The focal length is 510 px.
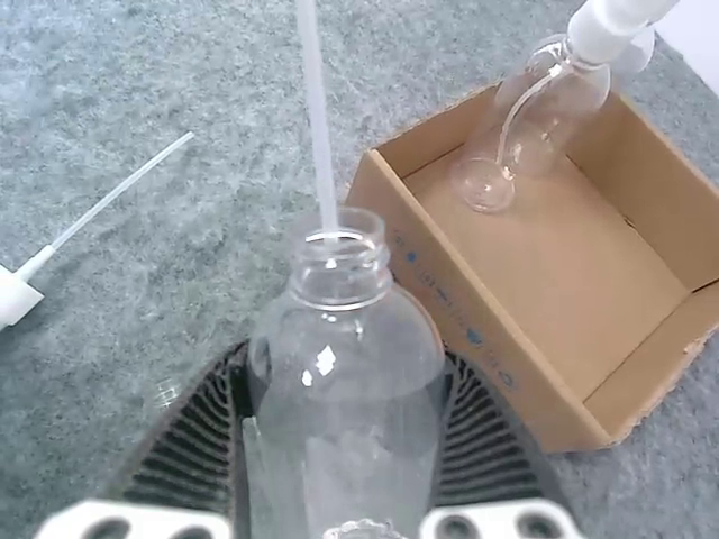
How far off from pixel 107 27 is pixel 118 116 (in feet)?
0.212

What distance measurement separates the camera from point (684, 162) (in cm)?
27.9

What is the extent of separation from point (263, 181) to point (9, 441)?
6.25 inches

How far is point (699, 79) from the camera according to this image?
0.404 meters

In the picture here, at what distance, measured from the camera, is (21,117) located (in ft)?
0.828

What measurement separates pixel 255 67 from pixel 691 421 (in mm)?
314

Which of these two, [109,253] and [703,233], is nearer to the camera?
[109,253]

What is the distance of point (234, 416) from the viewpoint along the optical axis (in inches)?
4.08

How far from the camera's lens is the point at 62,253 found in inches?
9.08

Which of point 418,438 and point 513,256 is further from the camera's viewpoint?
point 513,256

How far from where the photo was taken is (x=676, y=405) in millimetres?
276

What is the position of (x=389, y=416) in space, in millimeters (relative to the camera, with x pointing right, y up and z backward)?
(4, -31, -108)

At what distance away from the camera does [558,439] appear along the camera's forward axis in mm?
218

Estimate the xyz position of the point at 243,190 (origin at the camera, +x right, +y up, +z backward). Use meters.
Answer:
(-0.066, 0.042, -0.263)

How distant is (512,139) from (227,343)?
0.188m

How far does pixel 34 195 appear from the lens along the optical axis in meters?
0.238

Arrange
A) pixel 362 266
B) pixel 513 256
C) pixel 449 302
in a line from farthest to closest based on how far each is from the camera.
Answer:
pixel 513 256, pixel 449 302, pixel 362 266
